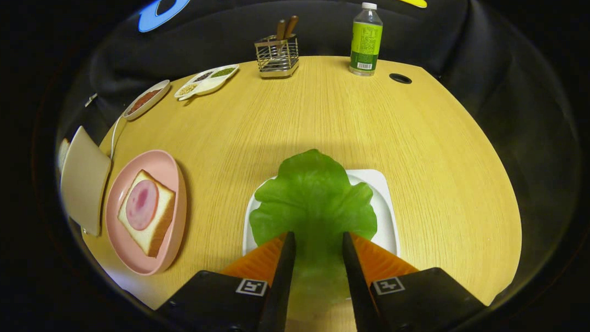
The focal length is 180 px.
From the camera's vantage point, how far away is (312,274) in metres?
0.117

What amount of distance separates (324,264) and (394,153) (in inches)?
6.43

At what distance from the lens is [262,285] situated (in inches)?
2.66

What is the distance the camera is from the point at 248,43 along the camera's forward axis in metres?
0.451

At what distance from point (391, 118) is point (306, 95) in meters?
0.153

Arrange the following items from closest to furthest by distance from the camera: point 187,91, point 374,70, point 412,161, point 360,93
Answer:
1. point 412,161
2. point 360,93
3. point 374,70
4. point 187,91

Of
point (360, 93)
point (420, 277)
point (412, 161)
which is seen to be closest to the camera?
point (420, 277)

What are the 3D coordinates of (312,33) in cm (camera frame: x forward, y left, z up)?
(42.3, -3.4, 48.9)

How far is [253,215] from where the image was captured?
6.20 inches

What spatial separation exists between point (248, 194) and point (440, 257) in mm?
212

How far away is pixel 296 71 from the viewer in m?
0.381

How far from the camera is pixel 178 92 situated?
15.04 inches

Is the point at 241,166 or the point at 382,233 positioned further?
the point at 241,166

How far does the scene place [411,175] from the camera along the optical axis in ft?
0.557

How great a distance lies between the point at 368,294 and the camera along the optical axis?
0.193 ft

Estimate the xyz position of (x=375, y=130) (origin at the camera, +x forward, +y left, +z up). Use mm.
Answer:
(222, -108, 57)

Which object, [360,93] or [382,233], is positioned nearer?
[382,233]

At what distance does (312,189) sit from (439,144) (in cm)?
19.6

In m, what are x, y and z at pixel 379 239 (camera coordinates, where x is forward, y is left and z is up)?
(0.132, -0.071, -0.074)

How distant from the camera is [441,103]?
0.254 metres

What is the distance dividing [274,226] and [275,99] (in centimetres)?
24.7

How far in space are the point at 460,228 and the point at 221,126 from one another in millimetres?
363

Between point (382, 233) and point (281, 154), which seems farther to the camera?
point (281, 154)
